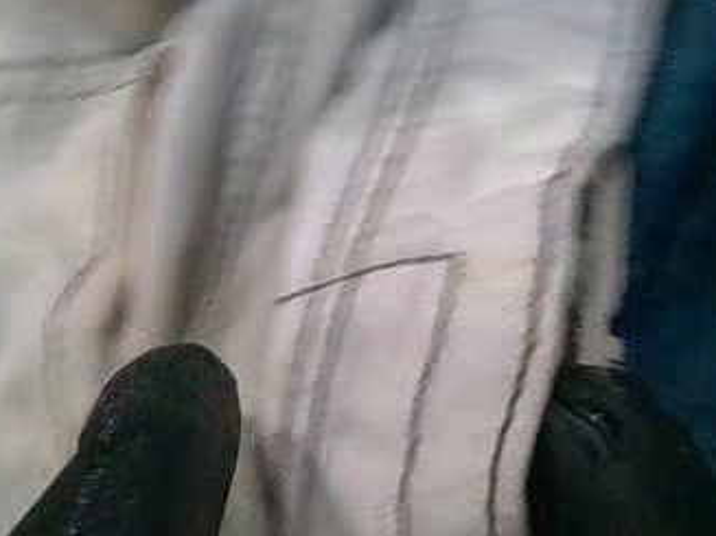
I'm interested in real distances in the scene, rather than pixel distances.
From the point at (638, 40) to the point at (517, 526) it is 6 cm.
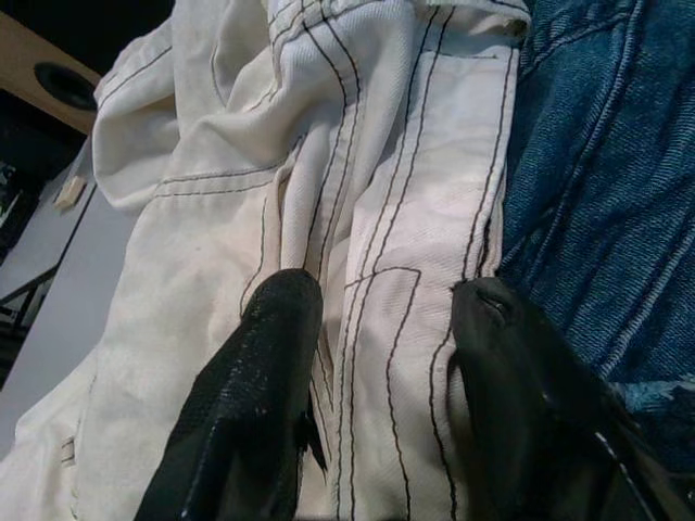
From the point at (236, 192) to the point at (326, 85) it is 6 cm.
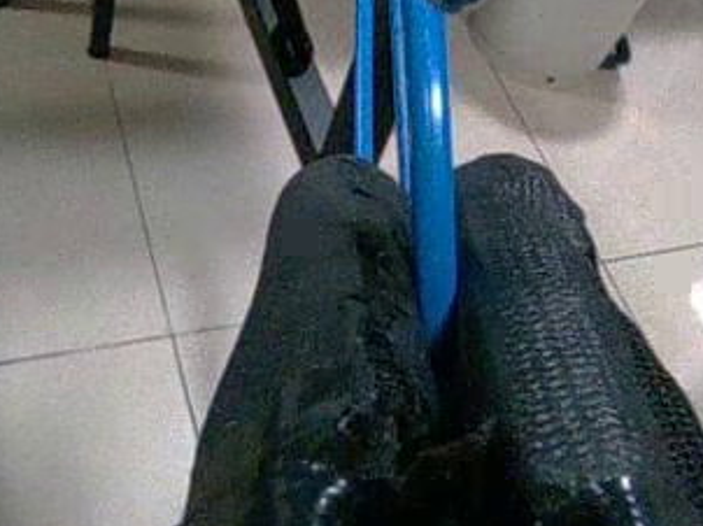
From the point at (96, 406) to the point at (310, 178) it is 88 cm.
